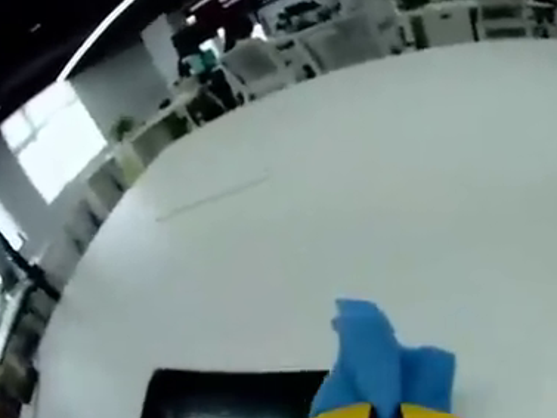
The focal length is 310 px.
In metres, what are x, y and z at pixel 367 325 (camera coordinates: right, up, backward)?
(0.035, -0.048, -0.117)

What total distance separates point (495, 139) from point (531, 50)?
0.540m

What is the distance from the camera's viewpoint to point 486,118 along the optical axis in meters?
0.357

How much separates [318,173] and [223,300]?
21.2 centimetres

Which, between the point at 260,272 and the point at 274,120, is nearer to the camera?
the point at 260,272

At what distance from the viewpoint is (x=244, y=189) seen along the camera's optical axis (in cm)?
50.5

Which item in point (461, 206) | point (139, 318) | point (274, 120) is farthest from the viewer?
point (274, 120)

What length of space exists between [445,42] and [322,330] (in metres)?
2.709

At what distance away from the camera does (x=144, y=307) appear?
0.404 metres

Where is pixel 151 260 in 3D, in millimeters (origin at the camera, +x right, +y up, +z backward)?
(-222, -76, -502)

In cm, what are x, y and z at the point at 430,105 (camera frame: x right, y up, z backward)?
(23.6, 18.1, -45.3)

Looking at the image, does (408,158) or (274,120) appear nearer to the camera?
(408,158)

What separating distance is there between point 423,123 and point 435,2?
2759 millimetres

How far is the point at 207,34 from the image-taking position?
134.18 inches

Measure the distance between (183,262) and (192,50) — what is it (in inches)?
154.11

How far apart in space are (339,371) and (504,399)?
0.115 meters

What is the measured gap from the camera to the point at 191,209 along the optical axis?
564mm

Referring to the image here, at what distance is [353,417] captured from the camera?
0.274ft

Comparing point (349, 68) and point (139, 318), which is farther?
point (349, 68)

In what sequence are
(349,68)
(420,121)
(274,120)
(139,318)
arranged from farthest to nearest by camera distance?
(349,68), (274,120), (420,121), (139,318)

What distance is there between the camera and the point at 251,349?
10.01 inches

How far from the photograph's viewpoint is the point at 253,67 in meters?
1.959

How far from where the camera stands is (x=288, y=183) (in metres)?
0.445
